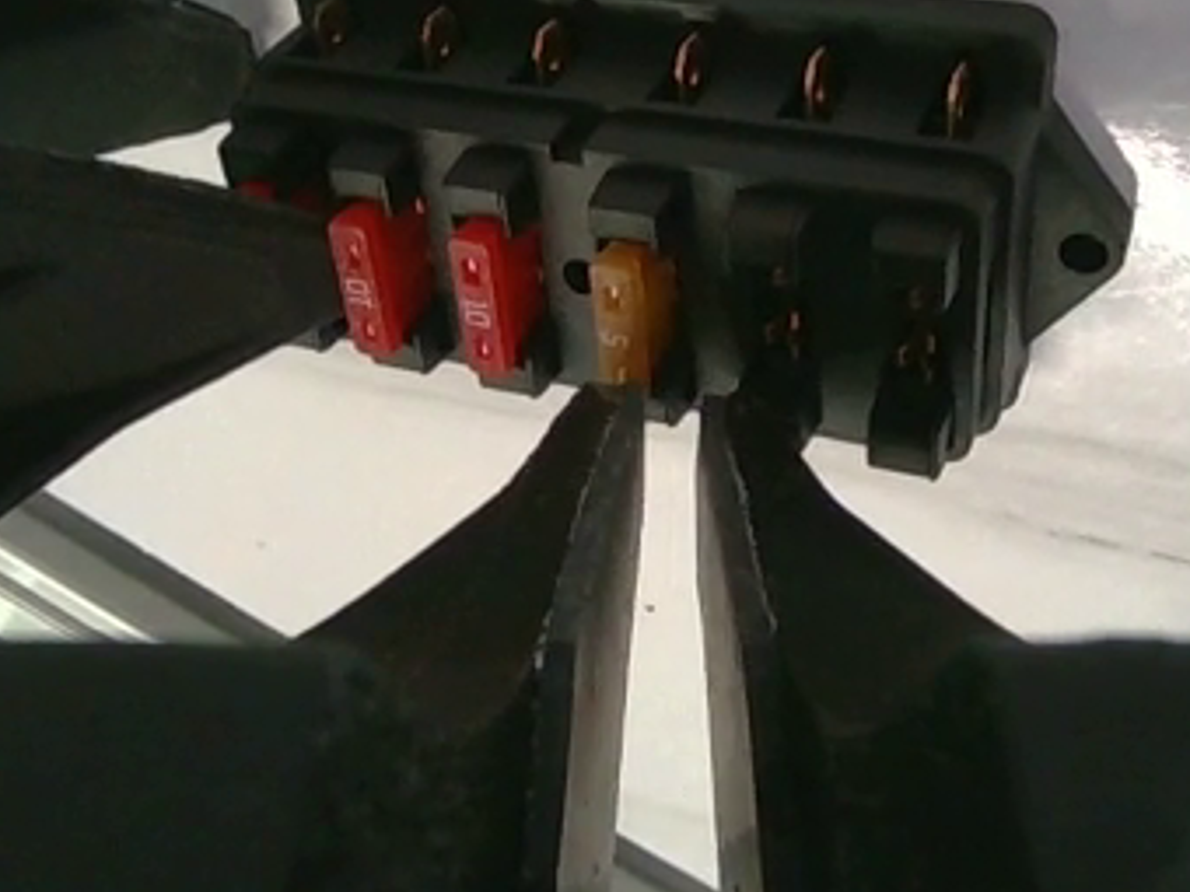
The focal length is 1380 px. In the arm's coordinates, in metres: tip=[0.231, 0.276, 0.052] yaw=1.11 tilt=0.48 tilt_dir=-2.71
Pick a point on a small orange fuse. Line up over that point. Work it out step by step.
Small orange fuse: at (631, 281)
Spot straight below the gripper: (679, 356)
Error right in the image ≈ -0.004 m
Error up in the image ≈ 0.012 m
Image right, in the arm's axes = (cos(yaw), sin(yaw)) = (cos(1.11), sin(1.11)) = (0.445, 0.896)
Image up, in the arm's axes = (-sin(yaw), cos(yaw)) = (-0.896, 0.445)
Move = error right × image right + error up × image up = -0.004 × (0.445, 0.896) + 0.012 × (-0.896, 0.445) = (-0.013, 0.002) m
Goal = tip + move = (0.231, 0.276) + (-0.013, 0.002) = (0.218, 0.278) m
Distance to move = √((-0.013)² + 0.002²) = 0.013 m
Lined up to begin with (within 0.02 m)? 0.013 < 0.02, so yes
